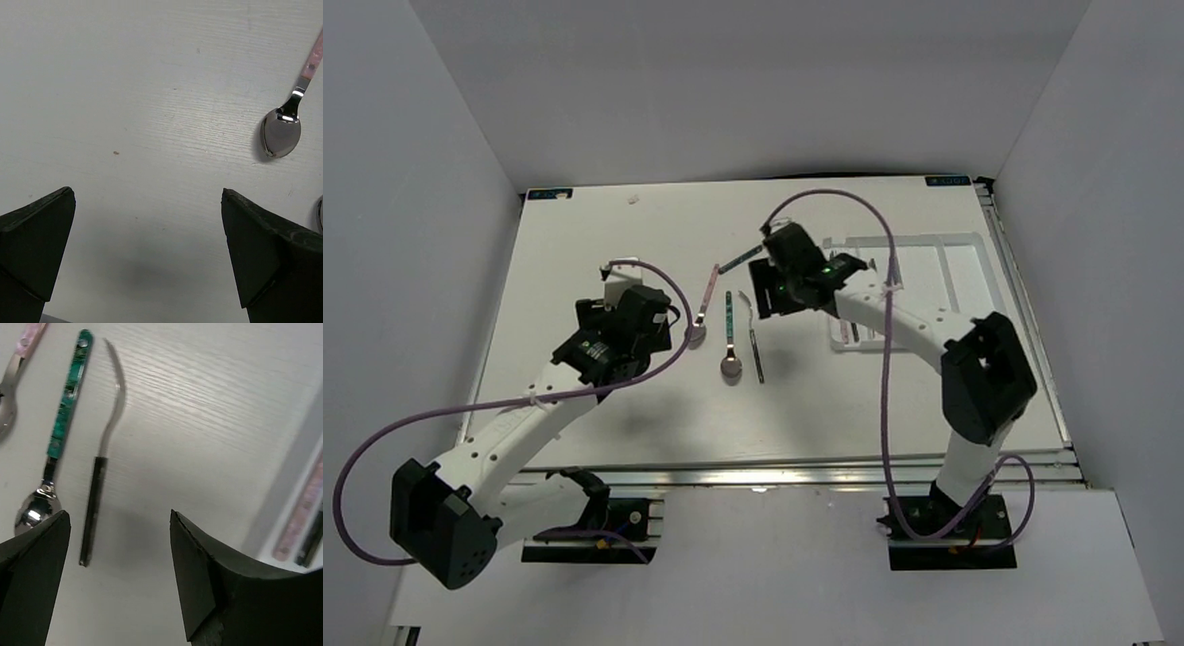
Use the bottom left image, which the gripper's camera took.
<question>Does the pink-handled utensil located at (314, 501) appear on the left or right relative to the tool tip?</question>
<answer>Right</answer>
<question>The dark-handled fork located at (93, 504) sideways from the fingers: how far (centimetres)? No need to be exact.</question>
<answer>Left by 3 cm</answer>
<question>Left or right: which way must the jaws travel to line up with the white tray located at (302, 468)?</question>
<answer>Right</answer>
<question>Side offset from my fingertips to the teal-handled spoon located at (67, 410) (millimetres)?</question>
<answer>Left by 52 mm</answer>
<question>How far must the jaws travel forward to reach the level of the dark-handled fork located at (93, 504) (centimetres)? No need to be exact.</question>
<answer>About 7 cm</answer>
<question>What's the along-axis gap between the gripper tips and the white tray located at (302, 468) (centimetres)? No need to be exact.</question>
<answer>About 8 cm</answer>
